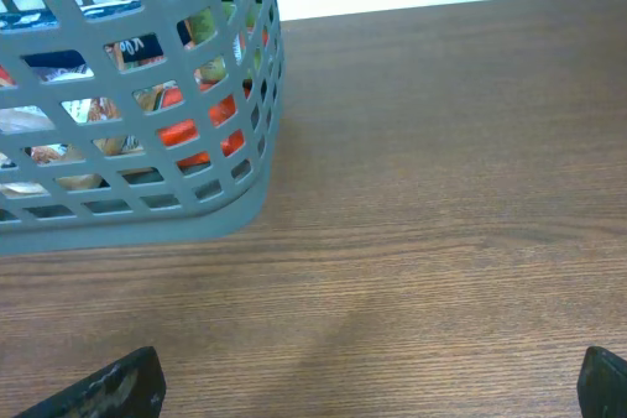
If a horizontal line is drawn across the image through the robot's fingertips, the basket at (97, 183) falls above it.
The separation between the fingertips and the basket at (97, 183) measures 23.0 cm.
